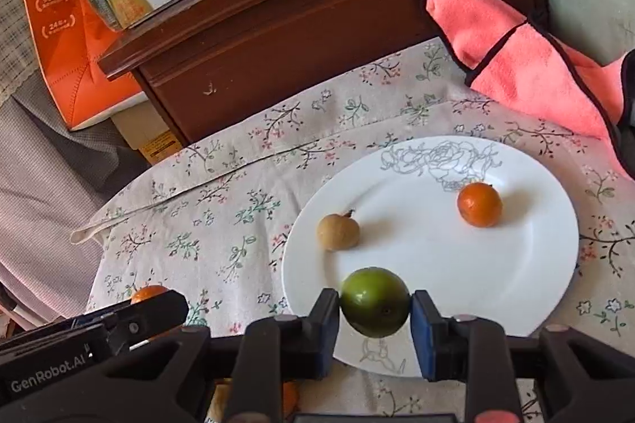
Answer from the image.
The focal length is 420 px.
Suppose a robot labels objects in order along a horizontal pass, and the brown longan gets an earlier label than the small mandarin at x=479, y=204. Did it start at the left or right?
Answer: Left
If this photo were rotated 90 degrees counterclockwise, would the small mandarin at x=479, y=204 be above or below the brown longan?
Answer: Above
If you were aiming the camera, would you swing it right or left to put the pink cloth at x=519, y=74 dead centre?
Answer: Right
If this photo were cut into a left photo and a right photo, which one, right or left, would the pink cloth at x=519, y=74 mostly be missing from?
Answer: Left
